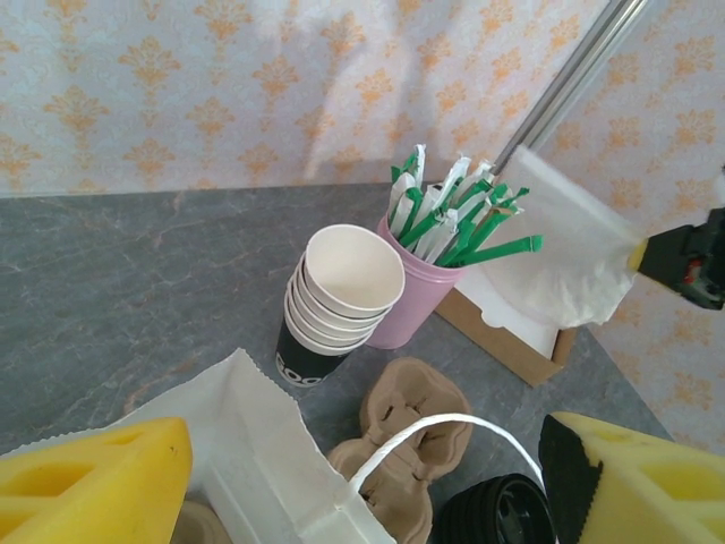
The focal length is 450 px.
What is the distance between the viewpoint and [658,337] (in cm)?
68.0

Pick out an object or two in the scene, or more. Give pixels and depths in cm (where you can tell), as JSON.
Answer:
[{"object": "bag", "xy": [250, 455], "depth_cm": 21.5}, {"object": "white napkin", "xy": [561, 255], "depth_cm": 51.5}, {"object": "brown cup carrier", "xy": [414, 421]}]

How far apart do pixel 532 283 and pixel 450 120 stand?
316mm

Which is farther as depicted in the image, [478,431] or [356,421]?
[478,431]

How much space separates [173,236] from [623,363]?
717mm

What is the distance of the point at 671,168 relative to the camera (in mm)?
638

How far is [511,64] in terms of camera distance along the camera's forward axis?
0.681 m

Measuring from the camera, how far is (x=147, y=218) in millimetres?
544

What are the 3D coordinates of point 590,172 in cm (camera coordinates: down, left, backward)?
(-16.8, -39.1, -74.1)

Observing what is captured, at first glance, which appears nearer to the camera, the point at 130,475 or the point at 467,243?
the point at 130,475

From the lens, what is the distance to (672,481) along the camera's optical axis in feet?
0.227

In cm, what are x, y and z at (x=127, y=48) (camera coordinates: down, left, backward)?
(-22.9, 23.4, -45.0)

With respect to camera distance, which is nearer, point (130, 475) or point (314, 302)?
point (130, 475)

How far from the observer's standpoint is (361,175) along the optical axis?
740 mm

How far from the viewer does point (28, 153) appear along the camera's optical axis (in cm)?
49.1

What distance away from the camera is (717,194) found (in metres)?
0.595

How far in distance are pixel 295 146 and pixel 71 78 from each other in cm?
27.8

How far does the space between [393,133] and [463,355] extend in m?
0.357
